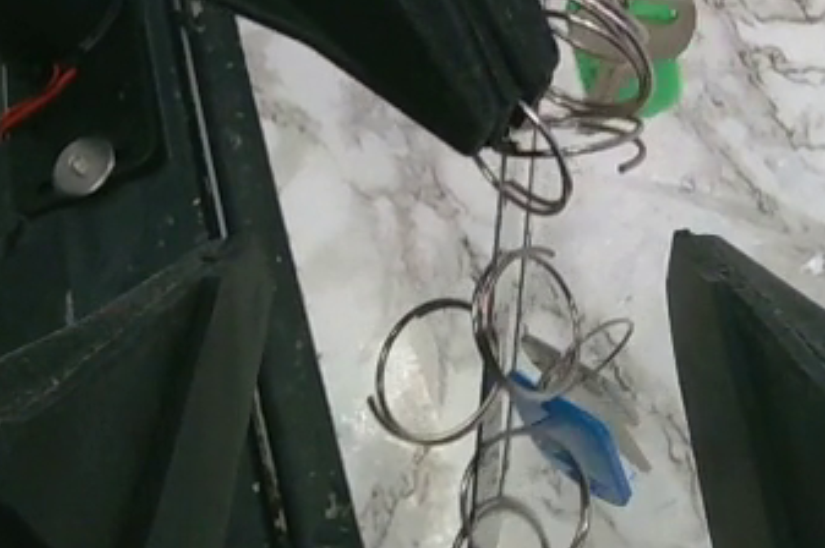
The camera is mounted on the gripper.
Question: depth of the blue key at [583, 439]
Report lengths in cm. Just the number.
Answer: 31.4

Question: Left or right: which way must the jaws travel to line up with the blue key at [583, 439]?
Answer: right

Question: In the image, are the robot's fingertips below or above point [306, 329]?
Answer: above

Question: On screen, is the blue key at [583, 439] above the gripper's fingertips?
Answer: no

